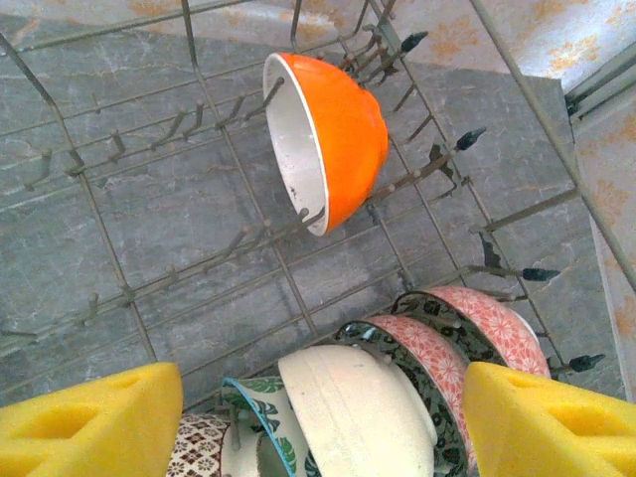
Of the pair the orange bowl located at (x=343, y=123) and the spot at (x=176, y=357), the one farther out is the spot at (x=176, y=357).
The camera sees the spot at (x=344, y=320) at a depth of 33.2 centimetres.
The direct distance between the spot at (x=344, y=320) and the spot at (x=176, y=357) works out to 13.7 centimetres.
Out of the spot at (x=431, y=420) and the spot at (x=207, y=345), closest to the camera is the spot at (x=431, y=420).
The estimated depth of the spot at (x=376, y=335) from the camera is 23.1 centimetres.
